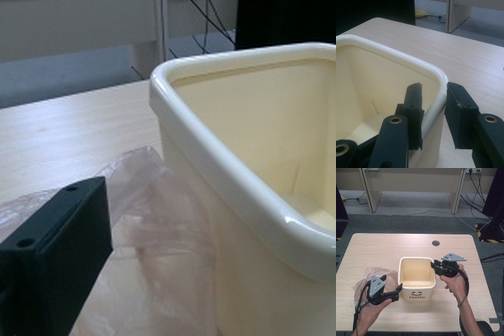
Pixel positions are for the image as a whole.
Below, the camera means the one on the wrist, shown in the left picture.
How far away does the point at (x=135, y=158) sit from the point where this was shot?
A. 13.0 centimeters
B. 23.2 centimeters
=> A.
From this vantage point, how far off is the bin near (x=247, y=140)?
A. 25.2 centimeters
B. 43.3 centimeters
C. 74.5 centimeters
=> A.
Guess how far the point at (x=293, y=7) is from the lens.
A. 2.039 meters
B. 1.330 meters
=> B.
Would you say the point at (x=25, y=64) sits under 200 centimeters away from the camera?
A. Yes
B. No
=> B.
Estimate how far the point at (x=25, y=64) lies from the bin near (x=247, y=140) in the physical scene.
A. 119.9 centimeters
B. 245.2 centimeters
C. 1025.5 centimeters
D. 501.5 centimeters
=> B.
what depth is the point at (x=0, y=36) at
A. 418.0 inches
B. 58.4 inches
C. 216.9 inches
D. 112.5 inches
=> B.
